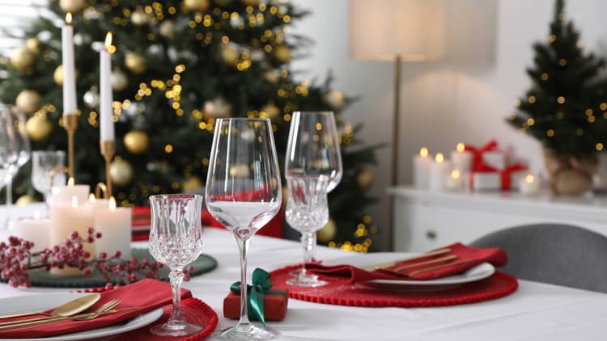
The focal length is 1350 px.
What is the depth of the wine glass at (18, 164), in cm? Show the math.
Edge pixels: (11, 105), (8, 222)
True size ≈ 21.1 cm
Size in pixels = √((11 - 8)² + (222 - 105)²) = 117 px
Depth = focal length × true size / size in pixels = 1350 × 21.1 / 117 = 243.5 cm
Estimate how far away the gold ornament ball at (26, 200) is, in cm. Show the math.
Edge pixels: (14, 204), (35, 199)
True size ≈ 6.1 cm
Size in pixels = √((35 - 14)² + (204 - 199)²) = 22 px
Depth = focal length × true size / size in pixels = 1350 × 6.1 / 22 = 374.3 cm
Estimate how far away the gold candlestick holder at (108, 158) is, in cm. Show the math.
Edge pixels: (107, 140), (107, 198)
True size ≈ 9.3 cm
Size in pixels = 198 - 140 = 58 px
Depth = focal length × true size / size in pixels = 1350 × 9.3 / 58 = 216.5 cm
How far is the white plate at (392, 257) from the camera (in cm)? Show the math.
Edge pixels: (325, 265), (494, 266)
True size ≈ 24.2 cm
Size in pixels = √((494 - 325)² + (266 - 265)²) = 169 px
Depth = focal length × true size / size in pixels = 1350 × 24.2 / 169 = 193.3 cm
